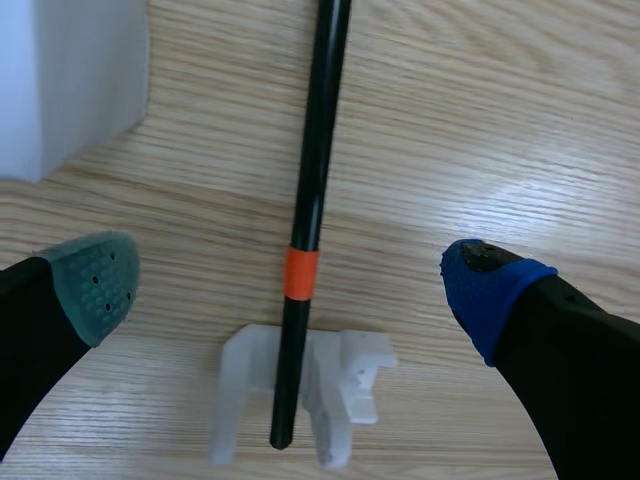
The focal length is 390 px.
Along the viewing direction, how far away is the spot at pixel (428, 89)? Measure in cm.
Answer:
15.9 centimetres
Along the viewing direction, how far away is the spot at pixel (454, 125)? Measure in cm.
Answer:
16.7 centimetres
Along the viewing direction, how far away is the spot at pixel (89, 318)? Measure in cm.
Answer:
9.8 centimetres
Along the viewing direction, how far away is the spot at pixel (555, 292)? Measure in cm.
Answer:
7.7 centimetres
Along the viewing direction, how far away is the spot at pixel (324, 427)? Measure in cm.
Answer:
16.8 centimetres
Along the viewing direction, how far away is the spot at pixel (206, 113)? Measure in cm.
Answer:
15.2 centimetres
